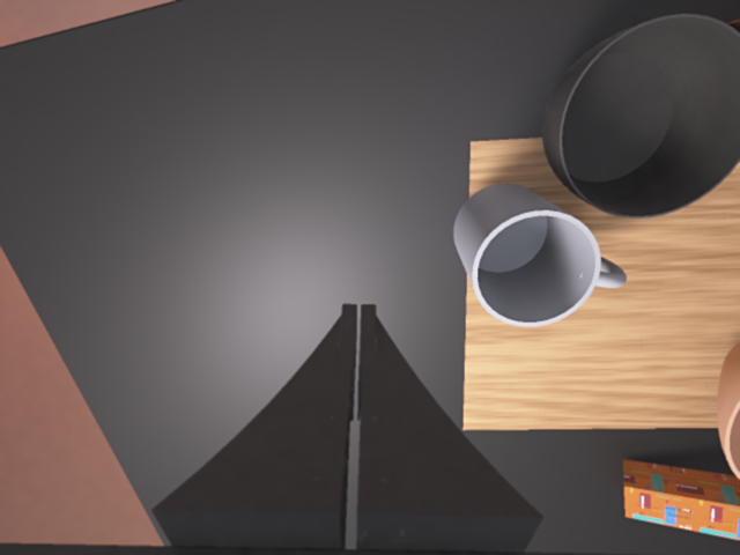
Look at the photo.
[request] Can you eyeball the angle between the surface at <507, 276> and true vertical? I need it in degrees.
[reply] 1
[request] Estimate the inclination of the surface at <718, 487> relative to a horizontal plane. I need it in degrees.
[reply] 90
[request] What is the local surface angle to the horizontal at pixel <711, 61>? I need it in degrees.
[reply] 83
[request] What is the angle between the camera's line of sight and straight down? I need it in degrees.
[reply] 23
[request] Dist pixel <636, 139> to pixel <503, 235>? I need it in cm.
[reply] 11.5
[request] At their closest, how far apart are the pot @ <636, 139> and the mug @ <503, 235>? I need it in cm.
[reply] 1.3
